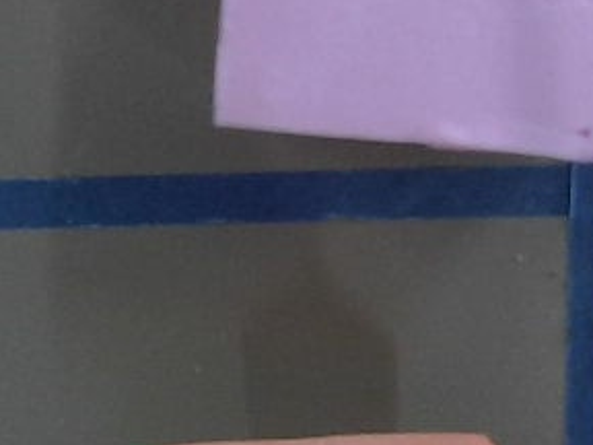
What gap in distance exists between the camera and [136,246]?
0.180 meters

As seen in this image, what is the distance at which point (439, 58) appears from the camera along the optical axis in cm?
11.7

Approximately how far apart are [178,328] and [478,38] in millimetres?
91

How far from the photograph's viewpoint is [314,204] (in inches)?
7.09

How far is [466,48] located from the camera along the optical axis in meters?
0.117

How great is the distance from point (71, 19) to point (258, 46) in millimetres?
68

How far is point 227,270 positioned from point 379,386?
0.121ft

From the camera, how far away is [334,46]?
0.383 ft

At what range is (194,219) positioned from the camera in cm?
18.0

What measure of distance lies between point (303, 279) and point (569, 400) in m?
0.057

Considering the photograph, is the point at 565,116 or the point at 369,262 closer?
the point at 565,116

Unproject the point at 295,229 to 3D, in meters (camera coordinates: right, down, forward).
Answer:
(0.000, 0.001, 0.181)

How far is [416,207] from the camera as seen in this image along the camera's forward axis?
0.593ft

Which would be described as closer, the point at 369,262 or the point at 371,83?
the point at 371,83

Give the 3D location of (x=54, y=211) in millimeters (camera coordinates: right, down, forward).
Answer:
(-45, -2, 179)

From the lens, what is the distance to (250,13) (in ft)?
0.380

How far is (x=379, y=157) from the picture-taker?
179mm

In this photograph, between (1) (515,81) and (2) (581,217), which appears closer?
(1) (515,81)

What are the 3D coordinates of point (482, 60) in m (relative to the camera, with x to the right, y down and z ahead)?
(0.023, -0.020, 0.118)

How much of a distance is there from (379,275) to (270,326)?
0.023m
